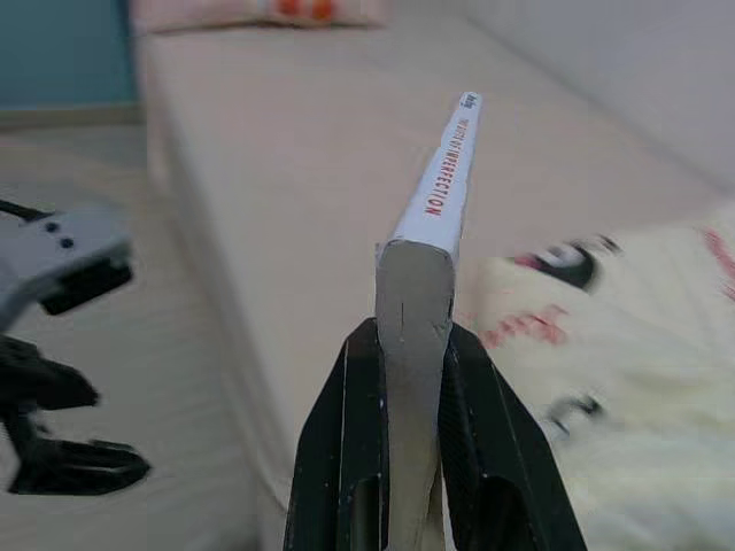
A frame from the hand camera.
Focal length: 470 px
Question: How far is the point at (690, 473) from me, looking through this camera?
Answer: 295 millimeters

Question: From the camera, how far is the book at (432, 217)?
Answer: 90 millimeters

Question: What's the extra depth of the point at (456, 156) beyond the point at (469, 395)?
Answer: 60 millimeters

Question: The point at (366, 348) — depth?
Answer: 85 millimeters

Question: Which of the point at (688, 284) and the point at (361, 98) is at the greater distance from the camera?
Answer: the point at (361, 98)

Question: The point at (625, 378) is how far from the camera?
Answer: 393 millimeters

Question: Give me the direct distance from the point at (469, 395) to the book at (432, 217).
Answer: 34 millimeters

